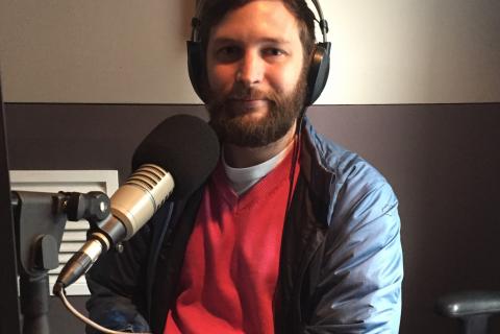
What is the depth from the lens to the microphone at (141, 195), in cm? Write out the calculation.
Edge pixels: (213, 131), (54, 291)
Actual span across the view: about 29.6 cm
Span in pixels = sqrt((213 - 54)^2 + (291 - 131)^2) = 226 px
Focal length: about 470 px
Distance = focal length * actual span / span in pixels = 470 * 29.6 / 226 = 61.6 cm
